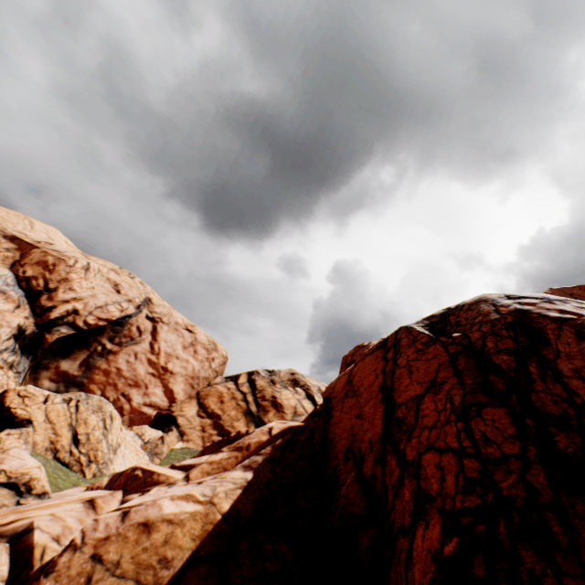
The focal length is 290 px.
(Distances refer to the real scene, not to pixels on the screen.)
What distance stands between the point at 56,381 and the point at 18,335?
21.4 feet

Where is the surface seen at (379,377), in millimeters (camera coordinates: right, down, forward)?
(4173, 4042, 13984)

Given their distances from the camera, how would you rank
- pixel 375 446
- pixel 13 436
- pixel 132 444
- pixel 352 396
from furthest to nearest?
pixel 132 444 → pixel 13 436 → pixel 352 396 → pixel 375 446

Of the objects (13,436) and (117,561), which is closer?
(117,561)

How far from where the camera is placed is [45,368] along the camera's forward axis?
30531 mm

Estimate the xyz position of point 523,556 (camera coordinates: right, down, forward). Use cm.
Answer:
(530, 605, 671)

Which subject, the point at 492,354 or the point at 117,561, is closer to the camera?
the point at 117,561

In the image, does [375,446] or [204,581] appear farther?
[375,446]

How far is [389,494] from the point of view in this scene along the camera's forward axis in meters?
9.72

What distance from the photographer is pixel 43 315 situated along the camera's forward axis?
2959cm

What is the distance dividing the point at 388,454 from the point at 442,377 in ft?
11.5

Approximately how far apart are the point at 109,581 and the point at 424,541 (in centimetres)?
864

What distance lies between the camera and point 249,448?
16781 millimetres

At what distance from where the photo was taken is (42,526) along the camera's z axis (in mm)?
10898

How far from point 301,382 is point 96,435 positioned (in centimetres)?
2864

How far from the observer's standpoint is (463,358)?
1138cm

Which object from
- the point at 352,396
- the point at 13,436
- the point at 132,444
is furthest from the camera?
the point at 132,444

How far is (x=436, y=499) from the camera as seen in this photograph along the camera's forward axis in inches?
324

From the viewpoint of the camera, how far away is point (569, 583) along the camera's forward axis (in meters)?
6.12

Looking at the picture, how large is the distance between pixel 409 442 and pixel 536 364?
5.20m

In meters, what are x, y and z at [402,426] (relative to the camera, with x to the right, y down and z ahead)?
(4.13, 5.03, 10.98)

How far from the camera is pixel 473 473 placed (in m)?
7.89

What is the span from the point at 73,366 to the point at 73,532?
25.9 meters
